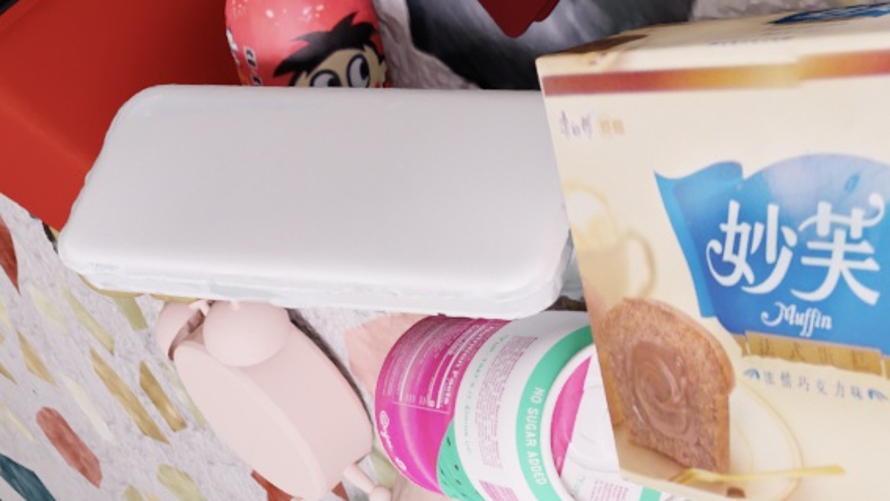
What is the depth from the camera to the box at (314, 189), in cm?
55.3
